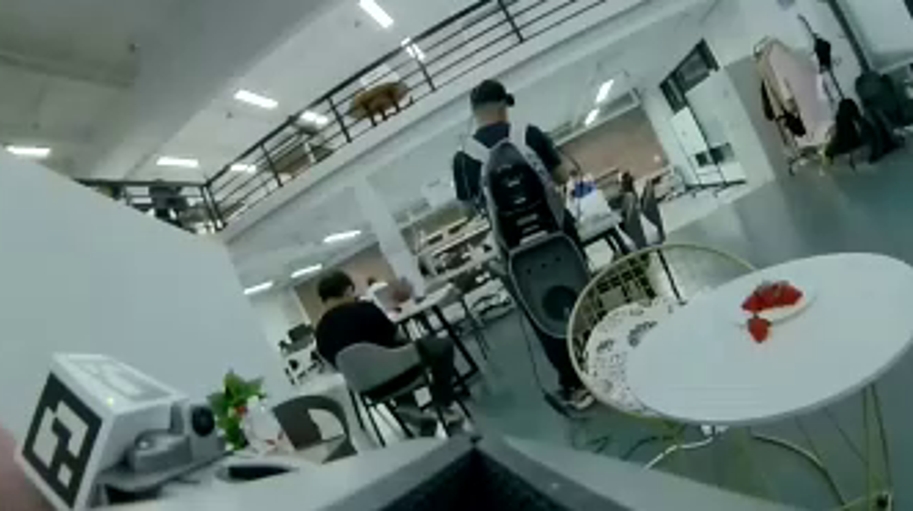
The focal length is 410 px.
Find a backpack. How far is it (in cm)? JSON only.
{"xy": [521, 196], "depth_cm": 177.8}
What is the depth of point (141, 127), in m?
5.687
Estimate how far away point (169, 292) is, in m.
2.858
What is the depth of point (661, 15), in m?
4.391
